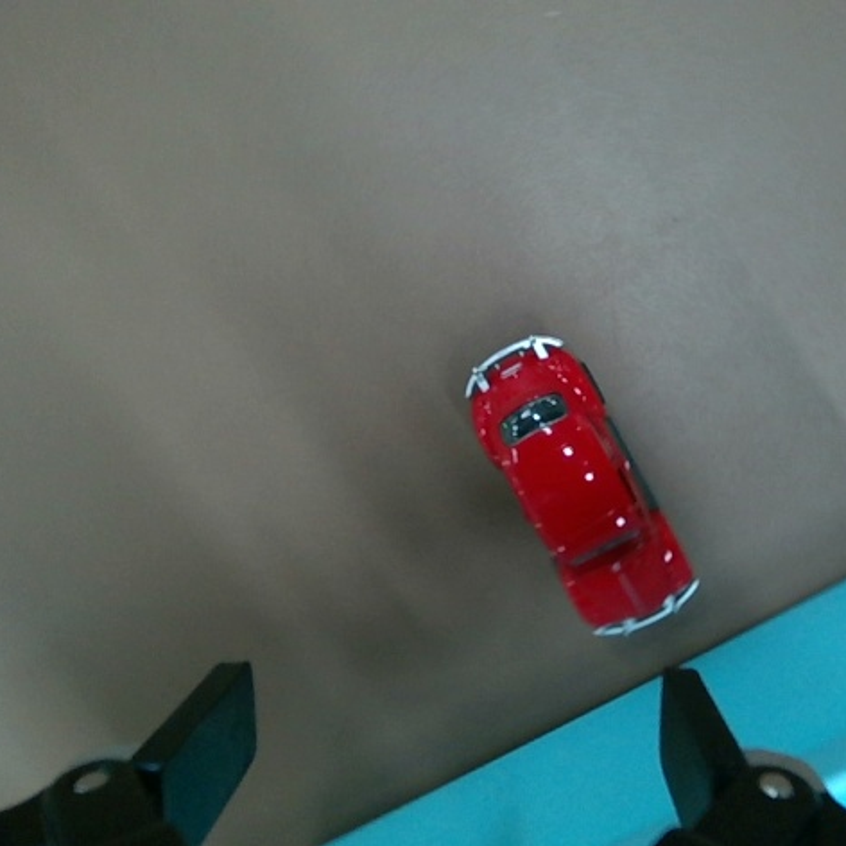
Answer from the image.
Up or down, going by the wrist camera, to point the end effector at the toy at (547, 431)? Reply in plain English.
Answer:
Per the wrist feed, pointing the jaws at the toy needs a move up.
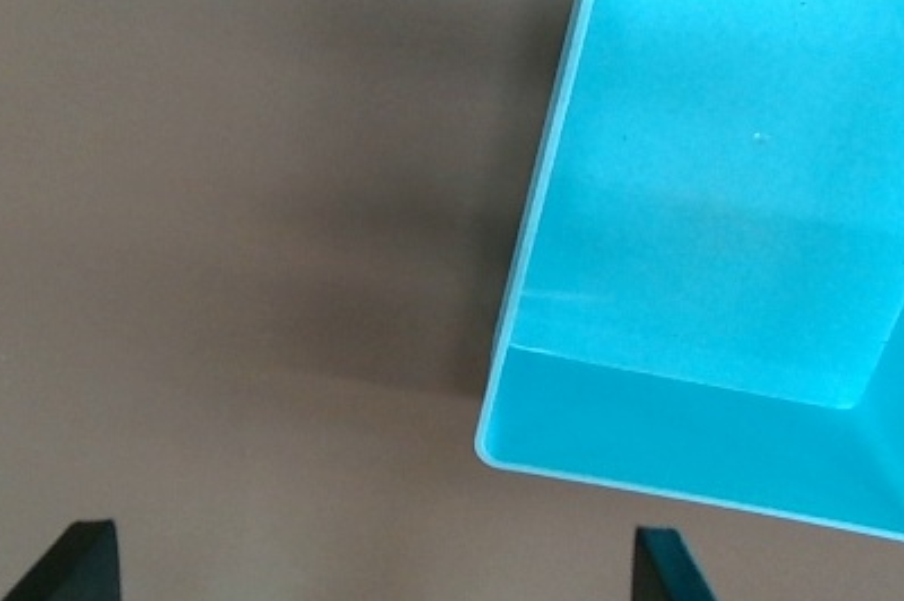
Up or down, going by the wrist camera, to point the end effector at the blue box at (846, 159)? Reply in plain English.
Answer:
Per the wrist feed, pointing the jaws at the blue box needs a move up.
